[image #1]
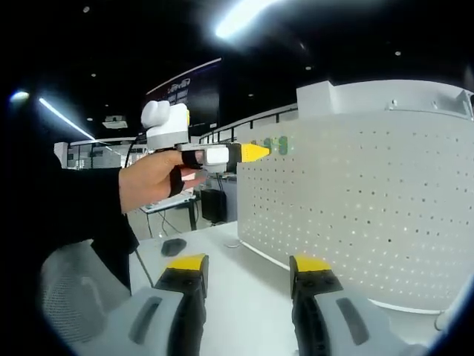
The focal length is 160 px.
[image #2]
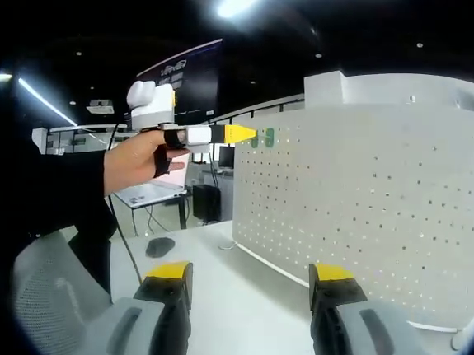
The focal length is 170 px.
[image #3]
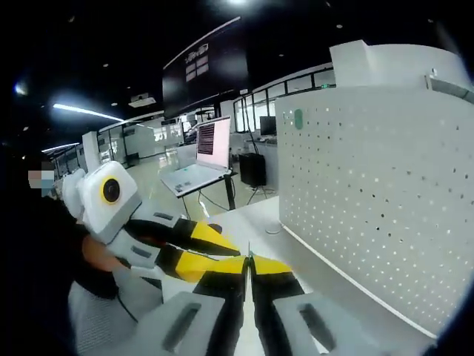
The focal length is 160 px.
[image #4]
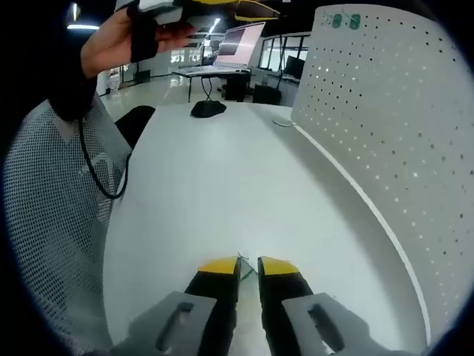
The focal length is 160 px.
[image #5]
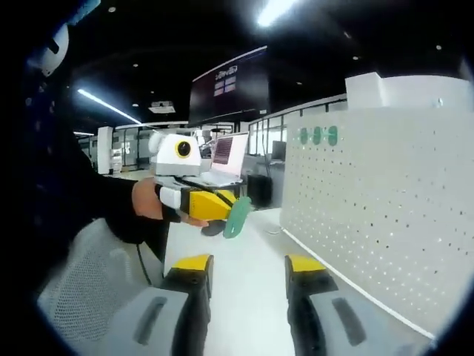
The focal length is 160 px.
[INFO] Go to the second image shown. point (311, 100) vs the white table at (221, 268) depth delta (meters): 2.208
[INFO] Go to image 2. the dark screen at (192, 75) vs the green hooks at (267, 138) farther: dark screen
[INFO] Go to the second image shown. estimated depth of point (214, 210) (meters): 2.621
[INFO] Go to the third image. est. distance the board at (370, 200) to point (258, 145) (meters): 2.590
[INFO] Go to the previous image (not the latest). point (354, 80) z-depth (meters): 0.185
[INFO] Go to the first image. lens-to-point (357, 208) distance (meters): 0.213
